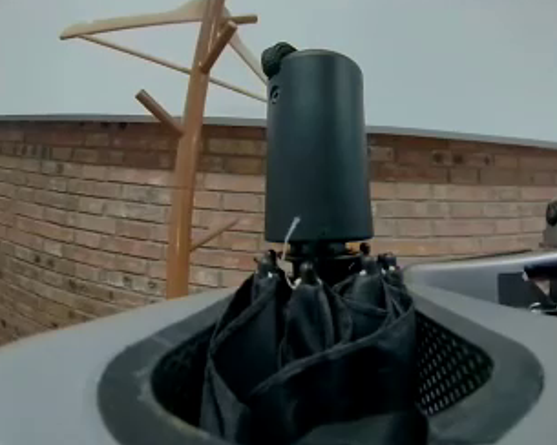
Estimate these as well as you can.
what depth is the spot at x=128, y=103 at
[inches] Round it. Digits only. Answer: 28
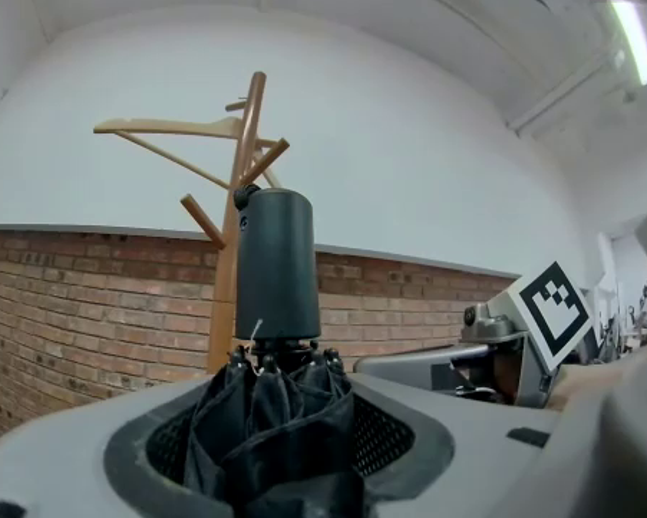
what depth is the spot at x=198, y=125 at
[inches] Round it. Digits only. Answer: 11
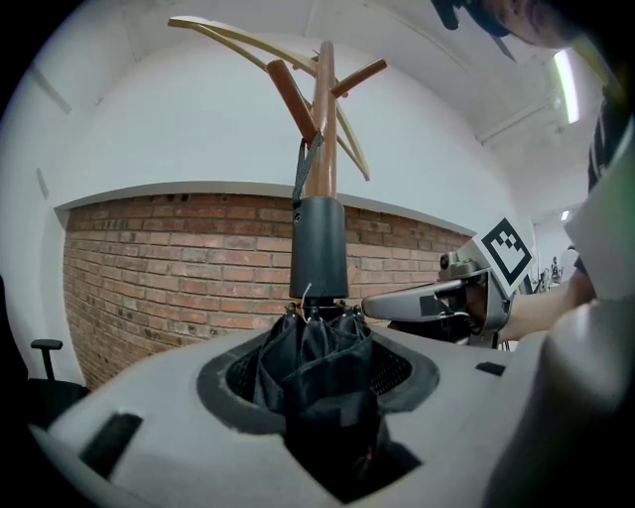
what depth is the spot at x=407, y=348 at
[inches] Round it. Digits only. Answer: 3
